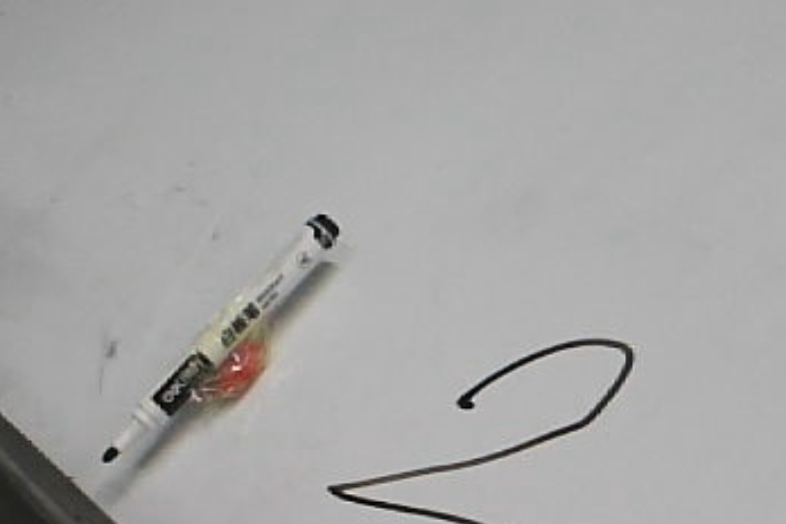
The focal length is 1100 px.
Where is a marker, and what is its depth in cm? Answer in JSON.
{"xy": [299, 260], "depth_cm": 46.0}
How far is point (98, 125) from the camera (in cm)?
64.3
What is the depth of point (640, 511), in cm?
34.9
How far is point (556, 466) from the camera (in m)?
0.373
